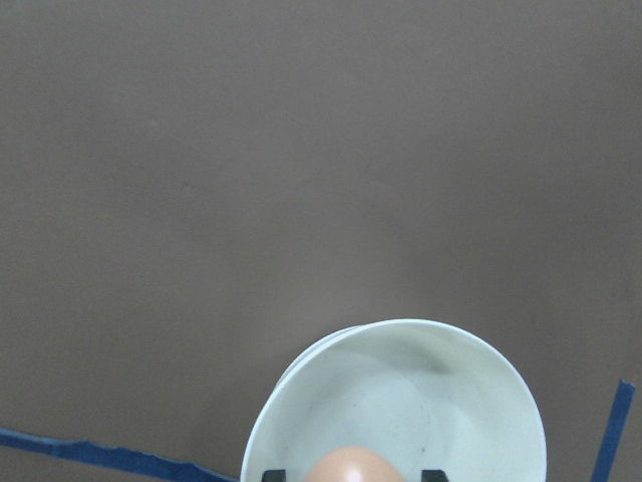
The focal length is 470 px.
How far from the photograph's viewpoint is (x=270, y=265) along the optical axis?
0.678 ft

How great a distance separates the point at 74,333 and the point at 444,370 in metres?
0.16

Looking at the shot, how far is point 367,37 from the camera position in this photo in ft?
0.69

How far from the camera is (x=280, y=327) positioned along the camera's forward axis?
8.22 inches

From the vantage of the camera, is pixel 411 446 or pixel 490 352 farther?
pixel 411 446

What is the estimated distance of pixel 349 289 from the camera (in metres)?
0.21

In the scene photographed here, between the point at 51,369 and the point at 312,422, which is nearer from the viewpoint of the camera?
the point at 51,369

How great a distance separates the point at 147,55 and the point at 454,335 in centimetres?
16.8

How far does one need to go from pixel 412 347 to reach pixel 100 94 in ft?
0.57

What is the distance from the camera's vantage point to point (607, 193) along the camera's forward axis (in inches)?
9.45

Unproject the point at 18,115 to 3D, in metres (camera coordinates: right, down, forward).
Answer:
(-0.119, -0.050, 0.183)

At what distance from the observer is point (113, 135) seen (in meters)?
0.19

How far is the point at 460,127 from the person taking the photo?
222mm

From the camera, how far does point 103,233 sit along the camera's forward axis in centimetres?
19.2

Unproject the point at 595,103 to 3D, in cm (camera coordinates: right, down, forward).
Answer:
(13.9, -7.1, 23.6)

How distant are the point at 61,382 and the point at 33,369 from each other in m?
0.01

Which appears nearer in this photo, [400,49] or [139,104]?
[139,104]

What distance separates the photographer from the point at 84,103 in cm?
18.8

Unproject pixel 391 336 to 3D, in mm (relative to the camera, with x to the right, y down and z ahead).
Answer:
(32, 43, 214)

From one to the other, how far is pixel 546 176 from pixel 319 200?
116mm

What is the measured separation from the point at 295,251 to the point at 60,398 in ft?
0.37
